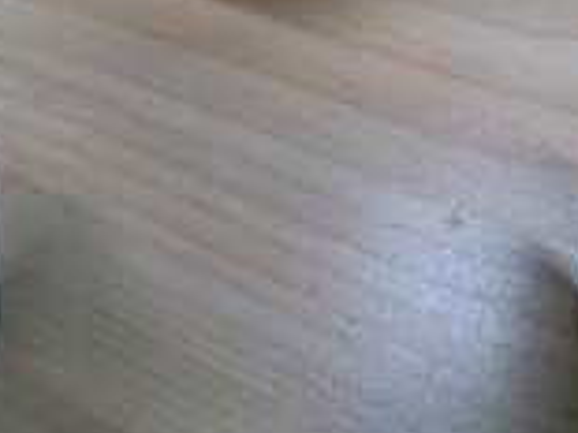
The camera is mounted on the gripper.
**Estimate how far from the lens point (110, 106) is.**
4.5 inches

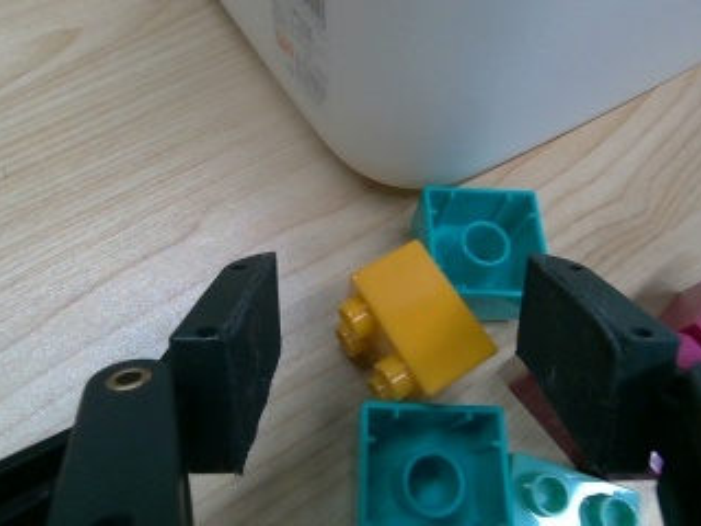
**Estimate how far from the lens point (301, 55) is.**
4.8 inches

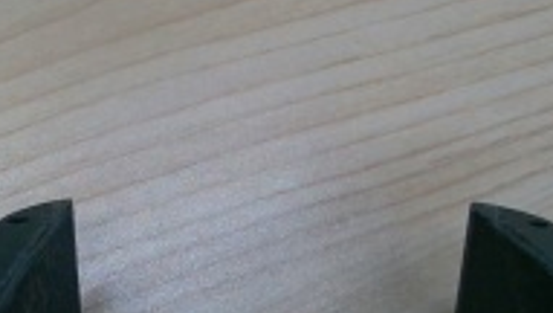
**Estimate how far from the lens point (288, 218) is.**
4.6 inches

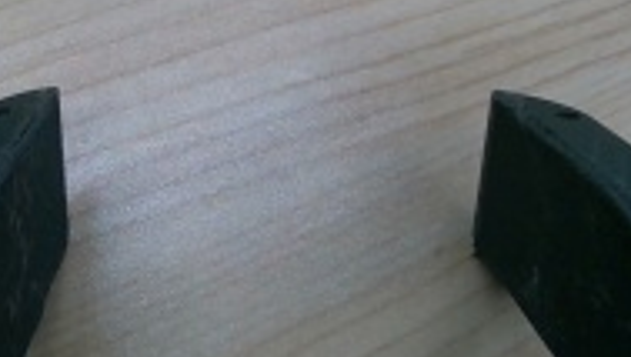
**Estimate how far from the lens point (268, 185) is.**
4.4 inches

